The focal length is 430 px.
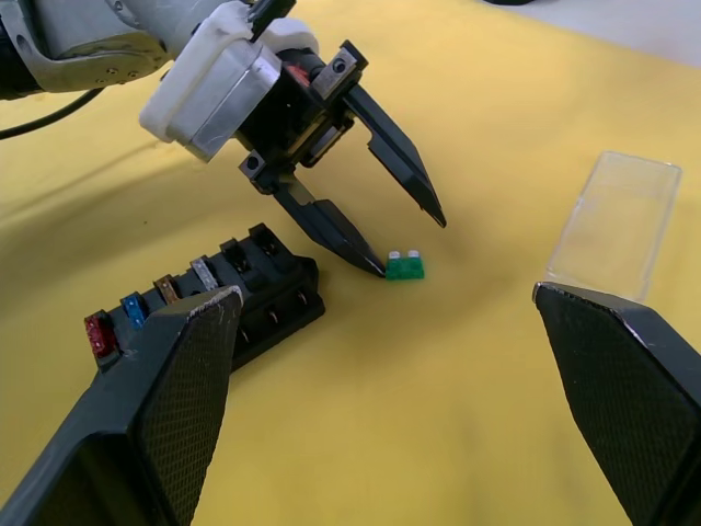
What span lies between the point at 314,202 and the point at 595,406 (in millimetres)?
154

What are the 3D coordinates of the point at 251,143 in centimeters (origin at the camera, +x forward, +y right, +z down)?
(19.9, -4.5, -5.6)

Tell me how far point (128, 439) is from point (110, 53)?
212 mm

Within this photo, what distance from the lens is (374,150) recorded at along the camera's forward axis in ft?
0.656

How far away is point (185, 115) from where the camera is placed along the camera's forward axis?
139mm

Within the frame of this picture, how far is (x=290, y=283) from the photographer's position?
18.7 cm

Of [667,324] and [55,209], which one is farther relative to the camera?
[55,209]

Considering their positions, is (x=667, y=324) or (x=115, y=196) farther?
(x=115, y=196)

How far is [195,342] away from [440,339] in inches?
5.09

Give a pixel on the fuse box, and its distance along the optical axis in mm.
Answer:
[254,278], 179 mm

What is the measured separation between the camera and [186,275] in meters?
0.189

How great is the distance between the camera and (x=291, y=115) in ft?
0.619

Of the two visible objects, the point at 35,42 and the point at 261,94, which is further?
the point at 35,42

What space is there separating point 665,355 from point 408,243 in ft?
0.524

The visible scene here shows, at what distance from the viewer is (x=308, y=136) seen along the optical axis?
0.664 ft

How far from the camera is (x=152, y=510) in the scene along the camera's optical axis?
6.3cm

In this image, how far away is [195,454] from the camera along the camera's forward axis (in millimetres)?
74

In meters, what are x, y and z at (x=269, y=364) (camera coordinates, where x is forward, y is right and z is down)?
(0.190, -0.035, 0.043)
